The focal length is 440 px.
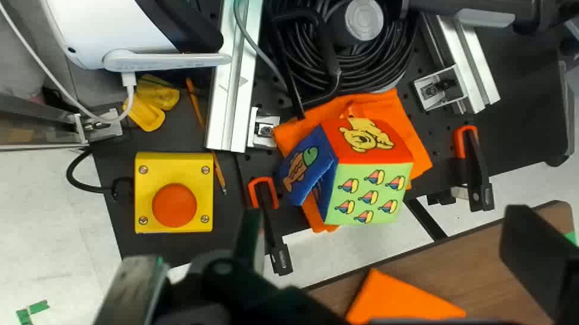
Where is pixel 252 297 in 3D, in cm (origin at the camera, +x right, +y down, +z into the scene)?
(-0.8, 3.0, 9.8)

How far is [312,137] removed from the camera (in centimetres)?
45.1

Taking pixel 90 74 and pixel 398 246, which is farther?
pixel 398 246

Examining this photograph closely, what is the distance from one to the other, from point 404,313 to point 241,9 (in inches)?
16.25

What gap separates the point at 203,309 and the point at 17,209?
43.99 inches

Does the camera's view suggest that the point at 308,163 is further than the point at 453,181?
No

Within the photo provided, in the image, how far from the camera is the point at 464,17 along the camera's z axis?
0.498 m

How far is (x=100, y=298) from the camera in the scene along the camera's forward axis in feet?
3.658

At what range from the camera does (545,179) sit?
5.036 feet

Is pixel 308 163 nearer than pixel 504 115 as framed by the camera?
Yes

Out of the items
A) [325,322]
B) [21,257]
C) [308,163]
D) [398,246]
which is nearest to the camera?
[325,322]

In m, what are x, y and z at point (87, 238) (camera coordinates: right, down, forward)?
(-0.493, 0.187, 1.091)

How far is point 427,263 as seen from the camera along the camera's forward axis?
1.852 feet

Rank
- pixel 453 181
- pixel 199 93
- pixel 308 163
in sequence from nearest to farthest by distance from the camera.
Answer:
pixel 308 163, pixel 199 93, pixel 453 181

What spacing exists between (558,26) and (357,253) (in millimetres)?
810

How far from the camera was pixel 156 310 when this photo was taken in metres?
0.099

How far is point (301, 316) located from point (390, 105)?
0.454 meters

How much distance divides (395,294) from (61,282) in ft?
2.901

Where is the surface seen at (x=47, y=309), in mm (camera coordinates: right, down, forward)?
(-589, 360, 1084)

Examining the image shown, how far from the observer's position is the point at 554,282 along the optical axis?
0.409ft

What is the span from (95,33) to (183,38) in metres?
0.066

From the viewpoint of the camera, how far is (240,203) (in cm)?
49.9

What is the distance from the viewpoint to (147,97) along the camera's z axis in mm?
461
